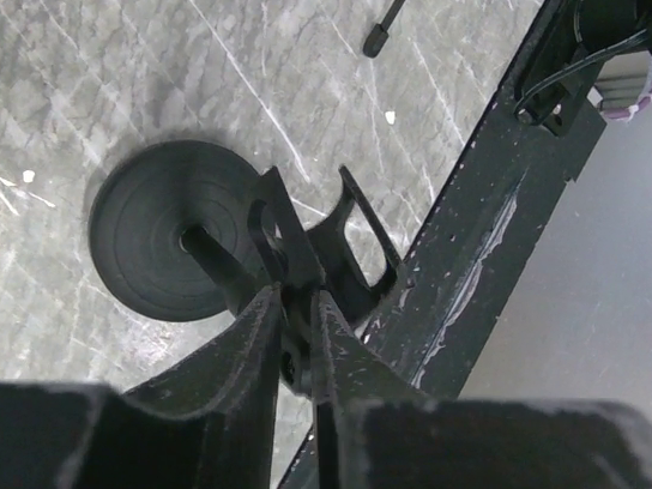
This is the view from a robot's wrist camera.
What's the straight distance from the point at [450, 248] over to the point at [138, 41]? (in cm) Leave out the unit. 27.9
Find the depth of the point at [315, 289]. (in cm) Leave out the unit. 16.2
What's the camera depth reading for the point at [593, 101]? (in cm) Leave out the unit. 47.6
Distance of the point at [404, 82] relative to the point at [598, 388]? (in cm) Leave out the unit. 39.6
Is the point at [421, 137] located more distant from the camera compared to the point at [138, 41]? True or false? True.
Using depth, how far is the point at [421, 137] from the point at [315, 289]? (in cm) Leave out the unit. 27.1
So how far away from us is the point at [404, 82] in this picture? (in cm) Leave out the unit. 38.8
